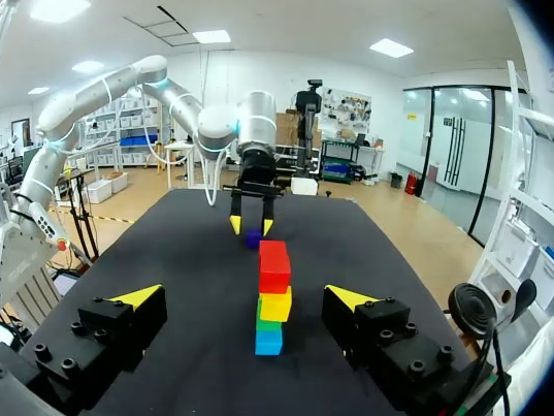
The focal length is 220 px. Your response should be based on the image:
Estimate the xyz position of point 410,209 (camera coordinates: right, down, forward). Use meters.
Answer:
(2.201, 0.005, 3.113)

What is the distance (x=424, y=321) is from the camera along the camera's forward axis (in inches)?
10.77

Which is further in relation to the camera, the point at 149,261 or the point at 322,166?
the point at 322,166

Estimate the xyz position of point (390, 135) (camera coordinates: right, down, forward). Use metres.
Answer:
(2.693, -1.676, 4.424)

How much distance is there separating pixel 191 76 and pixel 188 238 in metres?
4.640

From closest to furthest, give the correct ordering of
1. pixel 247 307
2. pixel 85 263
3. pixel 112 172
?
pixel 247 307 < pixel 85 263 < pixel 112 172

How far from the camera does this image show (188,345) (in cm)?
21.9

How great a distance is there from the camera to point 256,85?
3962 mm

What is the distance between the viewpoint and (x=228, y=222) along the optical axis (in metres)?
0.546

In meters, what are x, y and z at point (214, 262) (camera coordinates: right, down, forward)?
(-0.117, 0.103, 0.389)

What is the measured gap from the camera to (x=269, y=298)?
0.691ft

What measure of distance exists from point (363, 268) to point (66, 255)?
6.713ft

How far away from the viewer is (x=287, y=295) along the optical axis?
21.5cm

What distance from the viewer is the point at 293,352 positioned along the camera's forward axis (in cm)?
23.3

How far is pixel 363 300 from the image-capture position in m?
0.081

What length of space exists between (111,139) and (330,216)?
496.1 cm

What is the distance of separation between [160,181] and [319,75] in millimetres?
3757

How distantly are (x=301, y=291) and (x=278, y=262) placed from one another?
0.155 metres

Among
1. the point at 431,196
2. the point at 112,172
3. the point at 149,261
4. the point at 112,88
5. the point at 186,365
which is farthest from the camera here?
the point at 431,196

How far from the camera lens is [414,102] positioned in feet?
12.359

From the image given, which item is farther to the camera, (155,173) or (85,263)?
(155,173)

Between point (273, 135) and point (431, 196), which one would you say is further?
point (431, 196)

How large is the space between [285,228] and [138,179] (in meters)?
3.708
